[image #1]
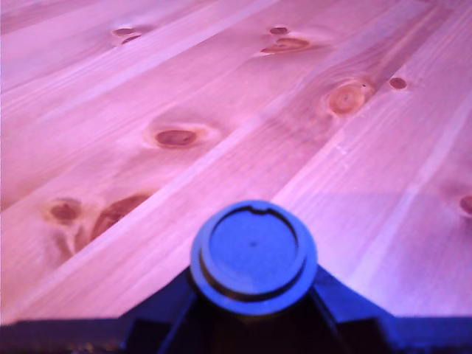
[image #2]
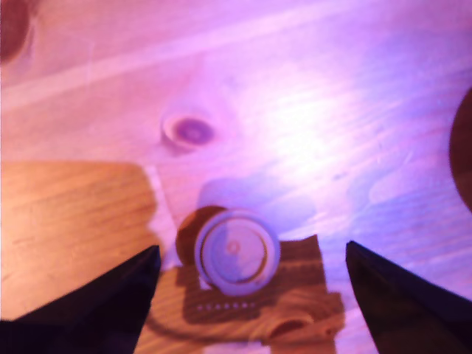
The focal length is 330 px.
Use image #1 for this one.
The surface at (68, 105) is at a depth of 21.3 centimeters.
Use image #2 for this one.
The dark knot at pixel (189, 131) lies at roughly 14.5 centimeters from the camera.
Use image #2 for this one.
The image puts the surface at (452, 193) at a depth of 15.7 centimeters.
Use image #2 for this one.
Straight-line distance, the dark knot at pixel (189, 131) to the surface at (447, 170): 12.1 centimeters.
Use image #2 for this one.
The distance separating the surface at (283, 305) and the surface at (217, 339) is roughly 3.3 centimeters.
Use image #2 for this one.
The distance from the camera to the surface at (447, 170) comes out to 15.6 centimeters.
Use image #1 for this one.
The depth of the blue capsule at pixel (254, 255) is 9.0 centimeters.
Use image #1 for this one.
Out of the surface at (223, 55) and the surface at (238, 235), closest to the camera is the surface at (238, 235).
